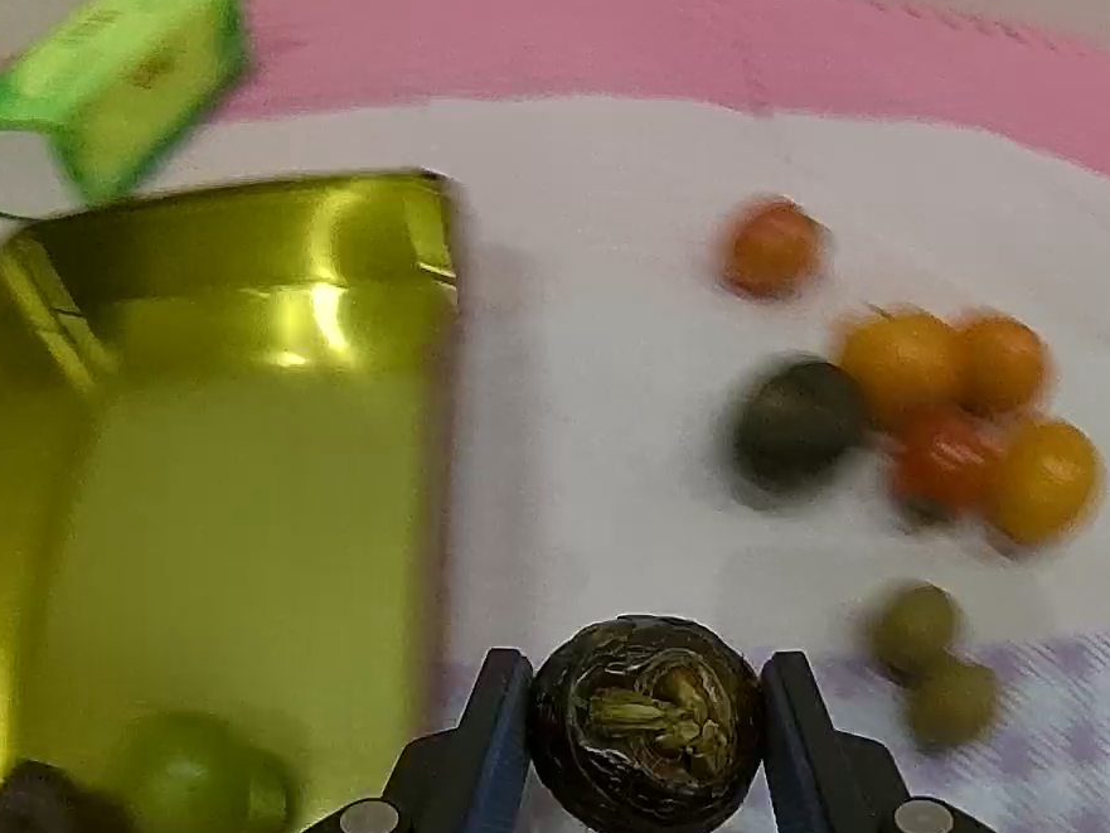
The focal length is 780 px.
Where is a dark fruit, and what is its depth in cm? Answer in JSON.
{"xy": [649, 712], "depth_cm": 10.8}
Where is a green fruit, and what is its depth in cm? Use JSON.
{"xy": [915, 621], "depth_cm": 18.8}
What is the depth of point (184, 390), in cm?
22.3
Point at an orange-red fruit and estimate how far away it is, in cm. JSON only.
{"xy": [775, 241], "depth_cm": 24.8}
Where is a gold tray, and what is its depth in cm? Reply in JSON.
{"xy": [165, 485], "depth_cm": 20.6}
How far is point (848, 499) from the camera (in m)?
0.228
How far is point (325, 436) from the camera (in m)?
0.220
